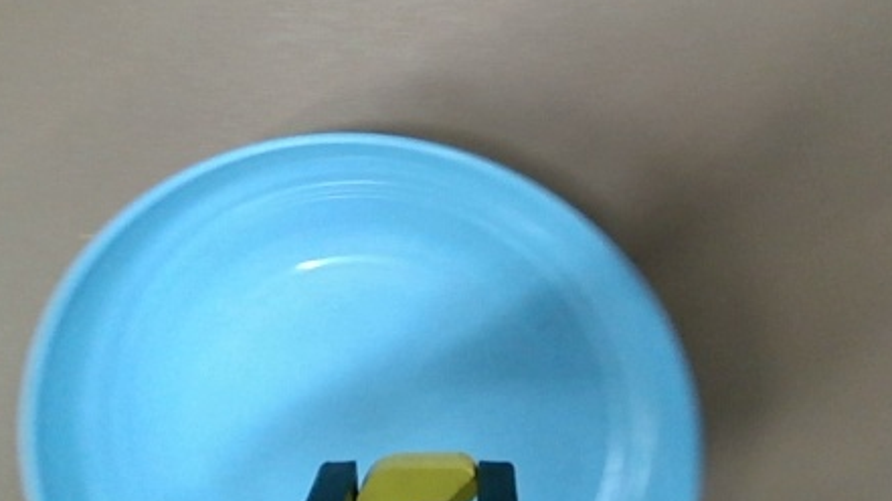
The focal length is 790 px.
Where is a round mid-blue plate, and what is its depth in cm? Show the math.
Location: (310, 302)
Edges: (28, 367), (683, 358)
Size in the image = √((683 − 28)² + (367 − 358)²) = 655 px
Physical size ≈ 18.7 cm
Depth = focal length × physical size / size in the image = 790 × 18.7 / 655 = 22.6 cm
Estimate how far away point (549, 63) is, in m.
0.228
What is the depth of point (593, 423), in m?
0.238
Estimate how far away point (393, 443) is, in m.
0.247
